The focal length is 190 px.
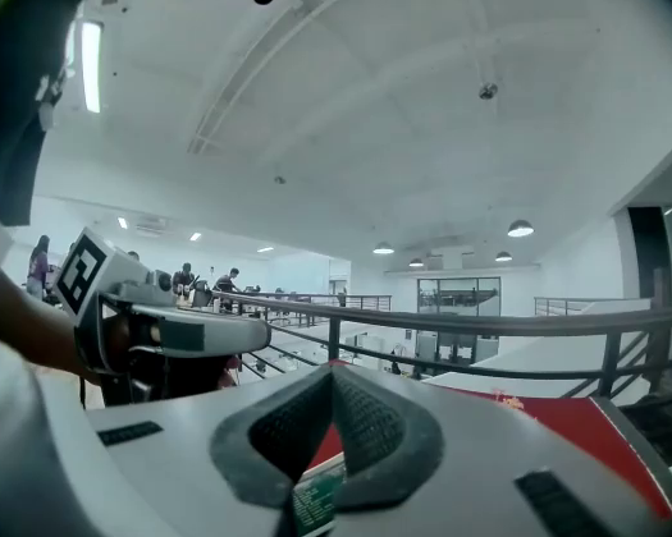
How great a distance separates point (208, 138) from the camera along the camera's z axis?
2391 millimetres

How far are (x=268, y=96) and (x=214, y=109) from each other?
757mm

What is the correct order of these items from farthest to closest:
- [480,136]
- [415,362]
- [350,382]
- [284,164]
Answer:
[284,164]
[480,136]
[415,362]
[350,382]

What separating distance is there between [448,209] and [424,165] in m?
1.741

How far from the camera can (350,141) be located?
289.3cm

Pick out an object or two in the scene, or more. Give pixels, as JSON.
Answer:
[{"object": "packet", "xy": [319, 501]}]

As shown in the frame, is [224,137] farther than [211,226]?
No

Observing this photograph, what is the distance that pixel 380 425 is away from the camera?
6.7 centimetres

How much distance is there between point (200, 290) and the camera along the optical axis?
7.966 feet

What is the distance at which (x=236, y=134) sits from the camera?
8.493ft

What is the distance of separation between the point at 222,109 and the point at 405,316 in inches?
125.79

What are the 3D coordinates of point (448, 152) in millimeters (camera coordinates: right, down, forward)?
(2014, -2059, 2861)

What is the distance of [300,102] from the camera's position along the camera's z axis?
2184 mm

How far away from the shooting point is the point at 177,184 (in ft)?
8.607

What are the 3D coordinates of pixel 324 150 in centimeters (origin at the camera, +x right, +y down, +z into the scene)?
(-19.5, -210.0, 309.5)

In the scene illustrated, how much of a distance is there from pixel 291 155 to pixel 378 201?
2291 millimetres

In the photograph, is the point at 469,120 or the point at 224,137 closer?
the point at 469,120

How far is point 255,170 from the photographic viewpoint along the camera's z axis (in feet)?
11.033
